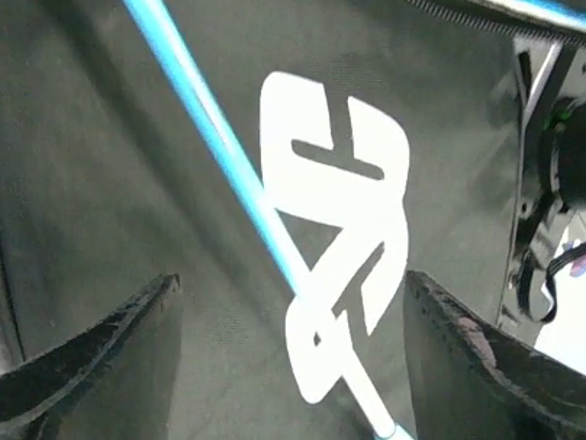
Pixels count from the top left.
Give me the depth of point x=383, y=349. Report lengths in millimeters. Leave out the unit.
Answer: 244
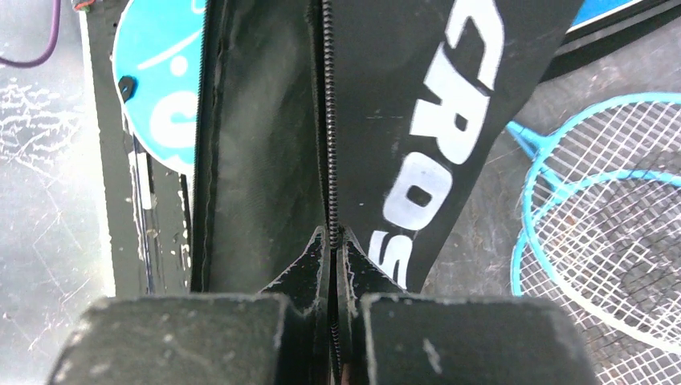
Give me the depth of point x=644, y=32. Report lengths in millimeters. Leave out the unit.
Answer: 304
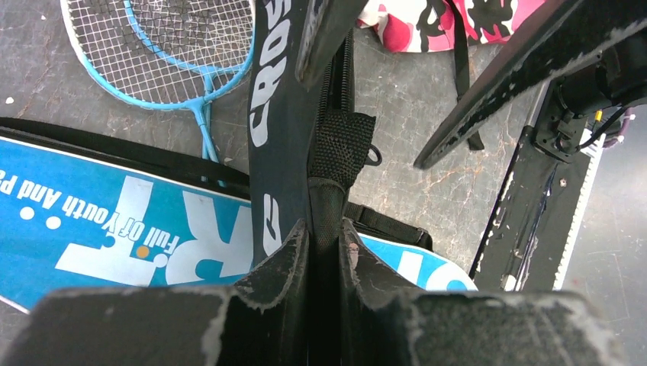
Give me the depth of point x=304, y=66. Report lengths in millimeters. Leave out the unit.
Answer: 119
